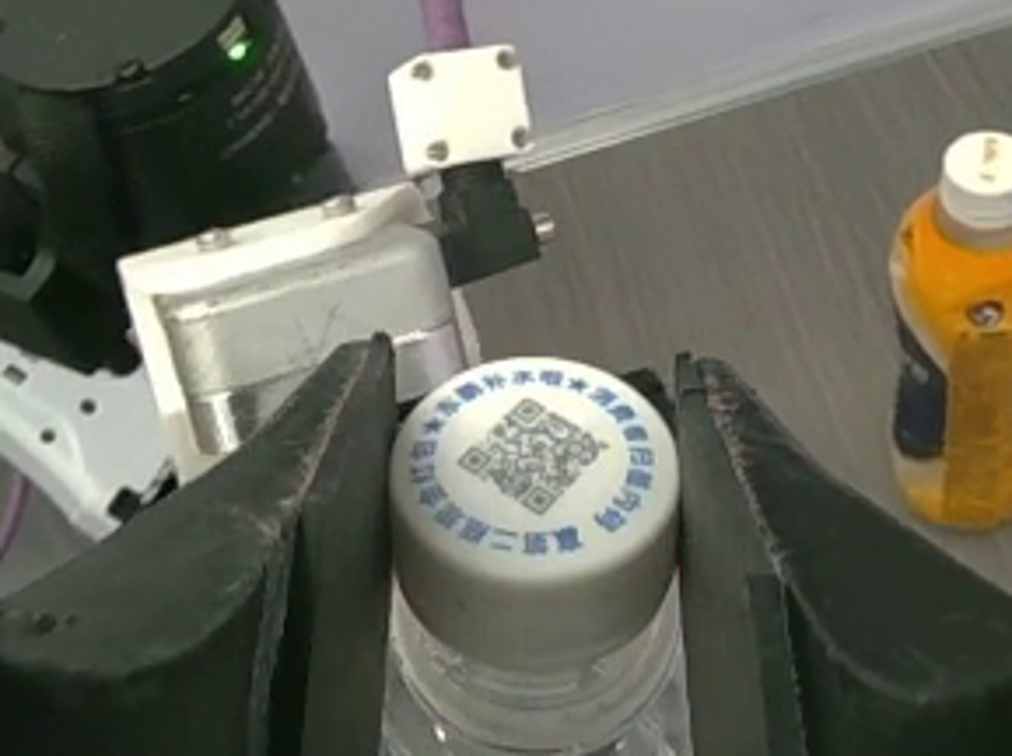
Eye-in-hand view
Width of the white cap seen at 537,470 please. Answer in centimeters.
It's about 2.5 cm across.
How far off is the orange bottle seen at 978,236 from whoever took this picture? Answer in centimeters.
Looks like 46.4 cm.
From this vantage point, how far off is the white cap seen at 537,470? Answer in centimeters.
It's 12.6 cm away.
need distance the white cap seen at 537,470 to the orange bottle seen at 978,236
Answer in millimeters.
About 368 mm, straight-line.
